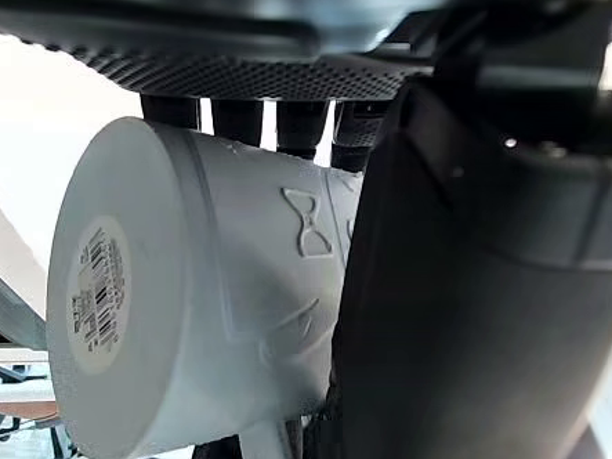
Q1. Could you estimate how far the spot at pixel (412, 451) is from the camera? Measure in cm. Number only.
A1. 5.8

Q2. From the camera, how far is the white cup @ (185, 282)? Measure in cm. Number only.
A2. 6.9

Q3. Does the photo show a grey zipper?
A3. No.

